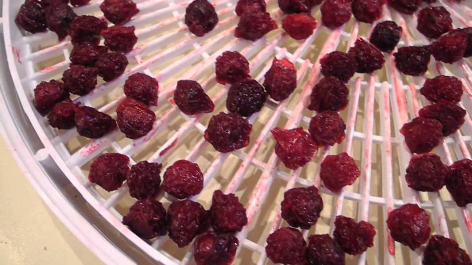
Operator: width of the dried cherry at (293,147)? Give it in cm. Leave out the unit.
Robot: 1.4
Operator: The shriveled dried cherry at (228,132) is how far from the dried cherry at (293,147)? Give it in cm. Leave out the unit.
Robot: 2.5
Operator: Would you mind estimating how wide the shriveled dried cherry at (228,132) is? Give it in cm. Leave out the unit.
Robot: 1.4
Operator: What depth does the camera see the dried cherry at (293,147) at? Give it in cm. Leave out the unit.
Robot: 23.4
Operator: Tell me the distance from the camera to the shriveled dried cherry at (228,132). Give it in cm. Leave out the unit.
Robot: 23.5
